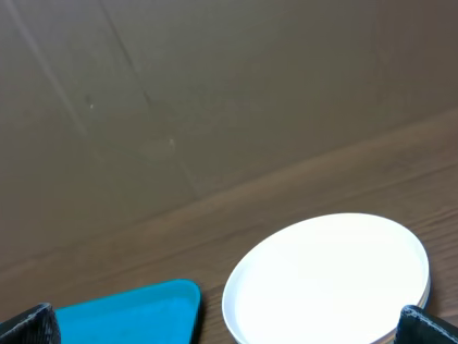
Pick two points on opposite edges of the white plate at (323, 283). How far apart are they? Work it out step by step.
Physical span: about 18.2 cm
Edge pixels: (226, 325), (423, 249)
Span in the image = sqrt((423 - 226)^2 + (325 - 249)^2) = 211 px
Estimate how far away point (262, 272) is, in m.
0.375
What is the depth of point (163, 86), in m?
0.581
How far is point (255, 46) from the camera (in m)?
0.543
